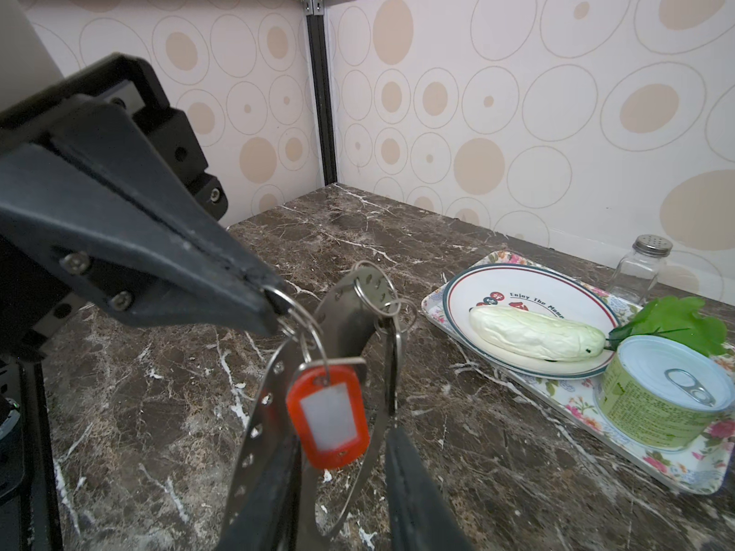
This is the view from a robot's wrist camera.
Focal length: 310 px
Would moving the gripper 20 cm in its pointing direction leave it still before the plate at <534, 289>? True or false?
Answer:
true
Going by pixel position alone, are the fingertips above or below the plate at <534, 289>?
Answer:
The fingertips appear below the plate at <534, 289> in the image.
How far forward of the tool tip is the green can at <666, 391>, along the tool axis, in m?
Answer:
Estimated 0.126 m.
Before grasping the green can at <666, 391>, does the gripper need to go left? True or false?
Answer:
false
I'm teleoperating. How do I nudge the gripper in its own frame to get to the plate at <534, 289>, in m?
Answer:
Go 0.271 m right, 0.128 m down and 0.323 m forward.
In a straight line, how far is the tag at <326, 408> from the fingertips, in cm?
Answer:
Close to 1.7 cm.
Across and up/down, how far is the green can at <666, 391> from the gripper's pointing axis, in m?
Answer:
You'd move 0.266 m right and 0.107 m down.
